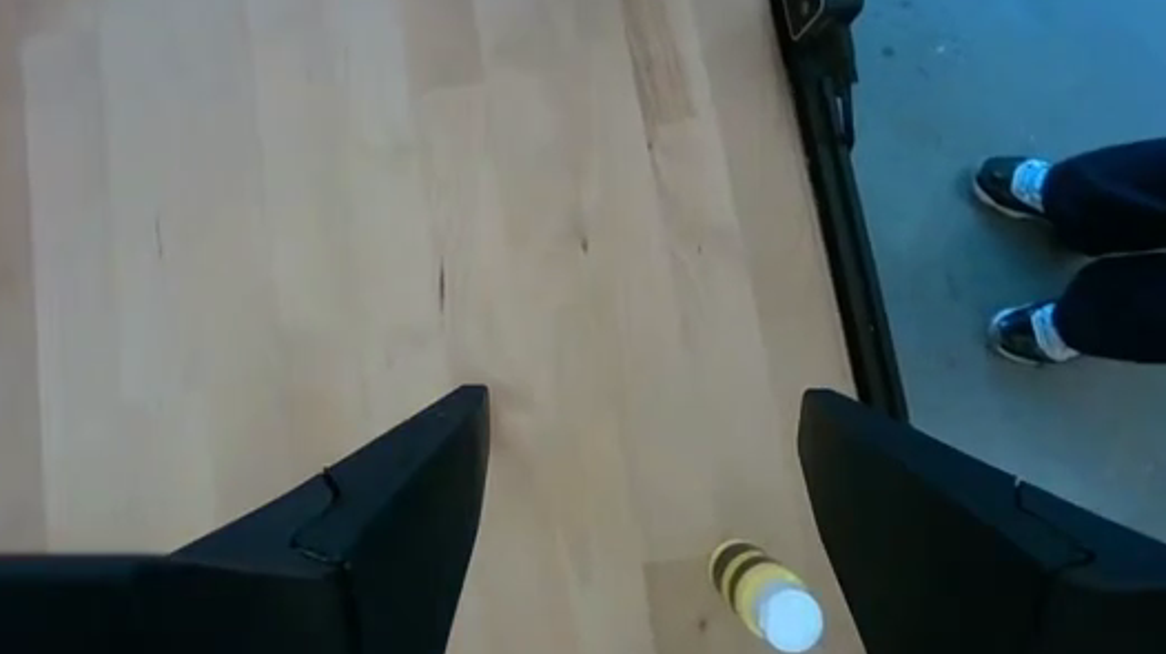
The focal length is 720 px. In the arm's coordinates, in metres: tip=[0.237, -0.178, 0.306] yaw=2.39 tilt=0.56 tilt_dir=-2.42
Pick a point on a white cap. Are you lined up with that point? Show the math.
White cap: at (792, 621)
Going straight down, the gripper lands at: (564, 437)
Offset right in the image ≈ 0.096 m
Offset up in the image ≈ -0.081 m
Image right, in the arm's axes = (cos(yaw), sin(yaw)) = (cos(2.39), sin(2.39)) = (-0.731, 0.683)
Image up, in the arm's axes = (-sin(yaw), cos(yaw)) = (-0.683, -0.731)
Move = offset right × image right + offset up × image up = 0.096 × (-0.731, 0.683) + (-0.081) × (-0.683, -0.731) = (-0.015, 0.125) m
Target = tip + move = (0.237, -0.178) + (-0.015, 0.125) = (0.222, -0.053) m
Distance to move = √((-0.015)² + 0.125²) = 0.126 m
Lined up (within 0.02 m)? 0.126 ≥ 0.02, so no
